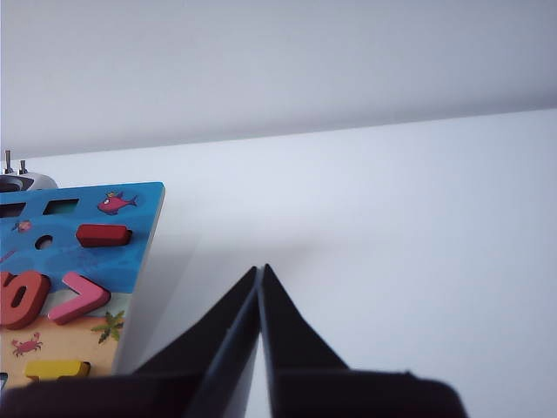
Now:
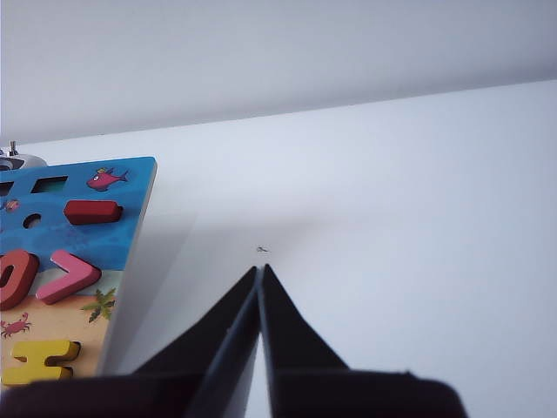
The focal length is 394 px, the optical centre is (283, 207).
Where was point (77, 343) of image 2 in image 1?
[88, 363]
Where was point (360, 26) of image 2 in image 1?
[361, 54]
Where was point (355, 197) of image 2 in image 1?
[354, 222]
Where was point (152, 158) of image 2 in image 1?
[161, 184]
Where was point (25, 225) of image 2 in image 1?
[37, 247]
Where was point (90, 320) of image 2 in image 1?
[100, 342]
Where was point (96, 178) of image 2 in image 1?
[106, 201]
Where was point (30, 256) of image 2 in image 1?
[42, 277]
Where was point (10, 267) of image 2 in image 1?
[23, 288]
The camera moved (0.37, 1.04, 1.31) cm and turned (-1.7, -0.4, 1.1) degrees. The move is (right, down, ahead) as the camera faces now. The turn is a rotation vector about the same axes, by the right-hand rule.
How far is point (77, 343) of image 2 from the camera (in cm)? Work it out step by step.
Match in image 1: (88, 363)
Lens distortion: small
Without the rotation = (88, 363) rotated by (1.7, 0.4, -1.1) degrees = (96, 353)
Parallax in x = 96 - 77 = 19 px
Pixels from centre = 96 - 283 = -187 px
Depth = (focal length · move right - pixels from centre · move ahead) / parallax = (394 · 0.37 - (-187) · 1.31) / 19 = (145.78 - (-244.97)) / 19 = 390.75 / 19 = 20.6 cm
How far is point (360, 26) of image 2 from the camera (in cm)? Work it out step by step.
Match in image 1: (361, 54)
Lens distortion: small
Without the rotation = (361, 54) rotated by (1.7, 0.4, -1.1) degrees = (362, 39)
Parallax in y = 39 - 26 = 13 px
Pixels from centre = 39 - 207 = -168 px
Depth = (focal length · move down - pixels from centre · move ahead) / parallax = (394 · 1.04 - (-168) · 1.31) / 13 = (409.76 - (-220.08)) / 13 = 629.84 / 13 = 48.4 cm
